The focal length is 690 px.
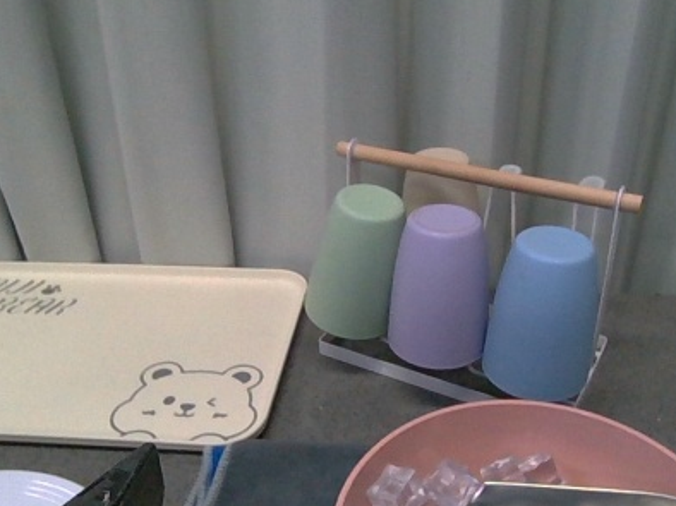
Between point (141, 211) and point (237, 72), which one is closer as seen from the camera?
point (237, 72)

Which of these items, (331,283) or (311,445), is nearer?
(311,445)

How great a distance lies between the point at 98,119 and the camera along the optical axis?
2.281ft

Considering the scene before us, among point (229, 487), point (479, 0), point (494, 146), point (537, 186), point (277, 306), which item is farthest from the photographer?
point (277, 306)

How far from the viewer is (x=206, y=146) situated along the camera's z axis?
26.79 inches

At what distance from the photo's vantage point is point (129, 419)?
544 mm

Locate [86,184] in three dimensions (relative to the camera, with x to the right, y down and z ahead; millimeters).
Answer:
(-263, -71, 737)

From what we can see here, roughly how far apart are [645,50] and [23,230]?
2.098ft

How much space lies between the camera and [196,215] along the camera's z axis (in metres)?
0.72

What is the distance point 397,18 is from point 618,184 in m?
0.27

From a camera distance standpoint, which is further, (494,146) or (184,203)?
(184,203)

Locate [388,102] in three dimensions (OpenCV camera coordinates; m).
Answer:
(0.048, -0.141, 0.656)

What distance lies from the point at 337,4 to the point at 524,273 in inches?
11.84

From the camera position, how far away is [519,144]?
683 mm

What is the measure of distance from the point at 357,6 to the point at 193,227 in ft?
0.92

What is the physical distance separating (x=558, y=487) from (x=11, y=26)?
0.59 meters

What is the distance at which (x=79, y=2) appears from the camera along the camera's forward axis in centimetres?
64.6

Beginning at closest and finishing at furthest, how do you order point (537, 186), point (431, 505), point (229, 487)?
point (431, 505)
point (229, 487)
point (537, 186)

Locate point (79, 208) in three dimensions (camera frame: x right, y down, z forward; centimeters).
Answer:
(-27.1, -4.6, 73.8)

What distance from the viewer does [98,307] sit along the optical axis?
0.70 m

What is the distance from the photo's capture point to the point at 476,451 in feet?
1.28

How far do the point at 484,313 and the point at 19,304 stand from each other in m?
0.48

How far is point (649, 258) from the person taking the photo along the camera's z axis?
0.73 meters
